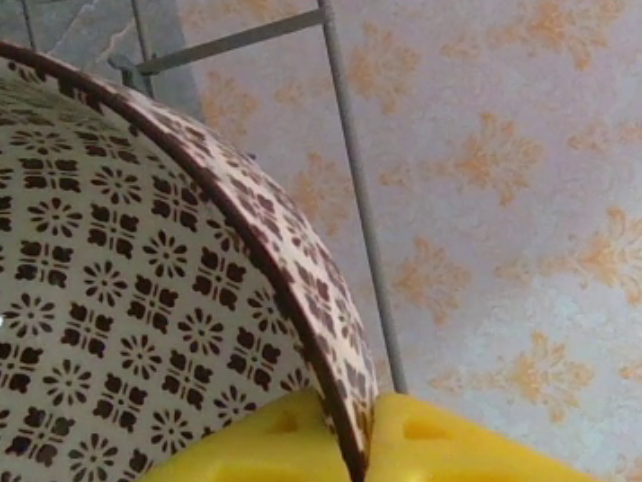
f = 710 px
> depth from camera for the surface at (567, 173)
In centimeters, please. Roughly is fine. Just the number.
41
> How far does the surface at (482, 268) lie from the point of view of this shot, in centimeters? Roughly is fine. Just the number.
45
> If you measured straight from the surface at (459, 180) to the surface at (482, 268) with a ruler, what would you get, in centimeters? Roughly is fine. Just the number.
6
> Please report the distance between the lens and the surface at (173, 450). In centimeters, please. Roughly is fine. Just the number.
14
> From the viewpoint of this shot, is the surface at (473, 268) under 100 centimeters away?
Yes.
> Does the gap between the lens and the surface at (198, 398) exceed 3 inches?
Yes.
